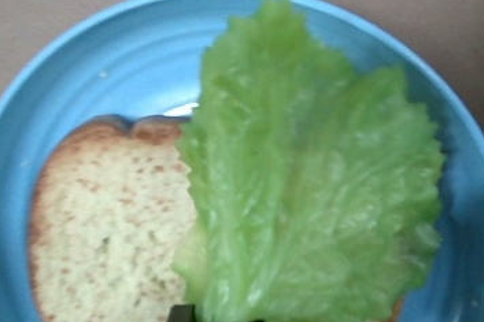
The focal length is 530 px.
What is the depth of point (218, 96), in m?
0.143
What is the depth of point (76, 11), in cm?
20.3
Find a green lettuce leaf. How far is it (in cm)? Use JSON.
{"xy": [305, 187], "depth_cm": 14.2}
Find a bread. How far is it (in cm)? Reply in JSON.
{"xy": [107, 241], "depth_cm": 18.5}
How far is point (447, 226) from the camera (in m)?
0.194
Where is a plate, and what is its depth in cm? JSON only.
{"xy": [4, 187], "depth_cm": 20.3}
